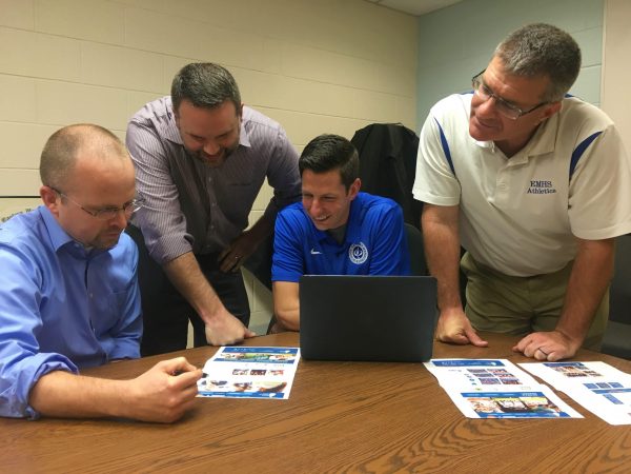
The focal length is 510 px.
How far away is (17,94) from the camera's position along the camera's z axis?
2627 millimetres

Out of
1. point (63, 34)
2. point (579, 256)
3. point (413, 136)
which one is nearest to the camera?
point (579, 256)

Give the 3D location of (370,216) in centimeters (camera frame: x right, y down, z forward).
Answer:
(21, -8, 194)

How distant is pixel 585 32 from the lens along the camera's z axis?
3.29 meters

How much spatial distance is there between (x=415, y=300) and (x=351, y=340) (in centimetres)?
19

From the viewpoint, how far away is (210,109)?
1.58 metres

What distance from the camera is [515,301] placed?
1836mm

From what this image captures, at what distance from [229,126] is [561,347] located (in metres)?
1.18

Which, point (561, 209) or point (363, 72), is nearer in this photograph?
point (561, 209)

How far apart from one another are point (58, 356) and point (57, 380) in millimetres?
74

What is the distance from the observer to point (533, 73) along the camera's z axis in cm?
137

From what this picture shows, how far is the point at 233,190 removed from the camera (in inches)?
81.0

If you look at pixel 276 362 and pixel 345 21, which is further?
pixel 345 21

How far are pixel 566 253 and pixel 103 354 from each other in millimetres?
1473

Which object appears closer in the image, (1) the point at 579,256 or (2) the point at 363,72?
(1) the point at 579,256

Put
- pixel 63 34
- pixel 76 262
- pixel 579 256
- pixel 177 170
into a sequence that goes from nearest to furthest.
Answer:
1. pixel 76 262
2. pixel 579 256
3. pixel 177 170
4. pixel 63 34

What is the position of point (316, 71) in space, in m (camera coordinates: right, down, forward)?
(0.00, -1.19, 3.69)

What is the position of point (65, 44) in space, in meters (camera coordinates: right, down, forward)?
(-1.33, -1.02, 2.73)

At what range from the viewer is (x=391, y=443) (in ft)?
2.97

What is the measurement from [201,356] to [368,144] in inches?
92.4

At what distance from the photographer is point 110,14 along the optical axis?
2.85 metres

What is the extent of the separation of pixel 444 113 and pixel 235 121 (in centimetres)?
69

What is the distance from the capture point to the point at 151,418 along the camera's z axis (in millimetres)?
956
